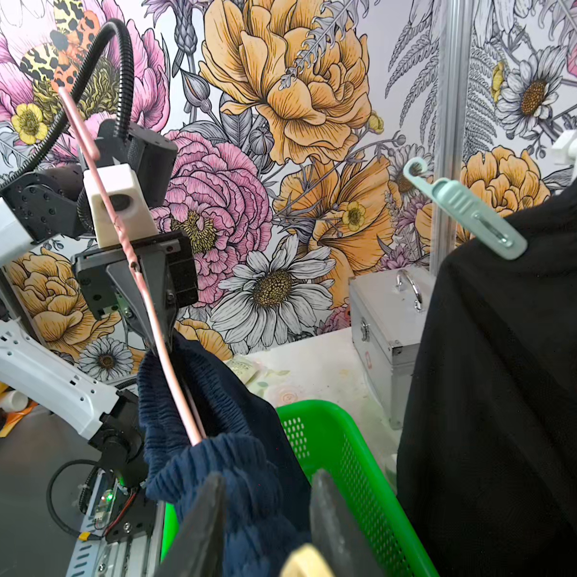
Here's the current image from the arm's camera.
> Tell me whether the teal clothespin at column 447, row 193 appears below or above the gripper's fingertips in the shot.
above
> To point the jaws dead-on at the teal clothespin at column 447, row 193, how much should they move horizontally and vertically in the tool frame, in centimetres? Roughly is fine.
9 cm right, then 6 cm up
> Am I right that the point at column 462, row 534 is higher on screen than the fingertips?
no
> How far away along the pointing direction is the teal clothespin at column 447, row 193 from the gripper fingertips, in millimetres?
115 mm
